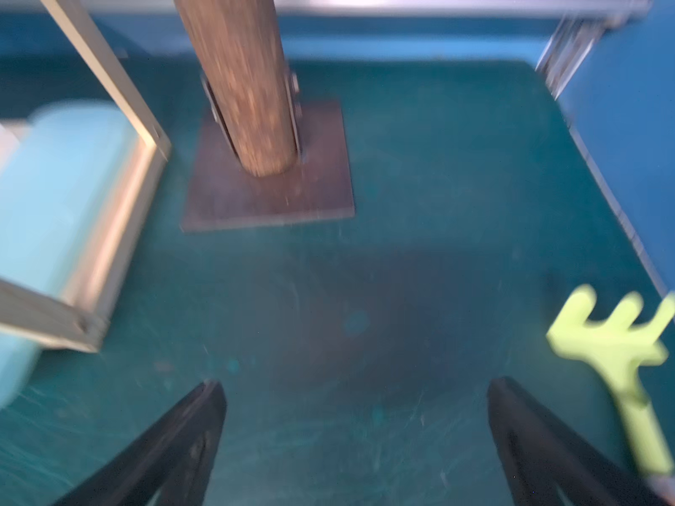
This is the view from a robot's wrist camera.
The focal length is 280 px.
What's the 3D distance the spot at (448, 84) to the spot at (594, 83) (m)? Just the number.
0.155
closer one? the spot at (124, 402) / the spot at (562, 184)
spot at (124, 402)
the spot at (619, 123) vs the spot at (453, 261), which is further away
spot at (619, 123)
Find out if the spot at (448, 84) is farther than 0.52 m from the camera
no
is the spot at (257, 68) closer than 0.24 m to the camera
yes
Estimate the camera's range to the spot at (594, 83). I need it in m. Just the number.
0.294
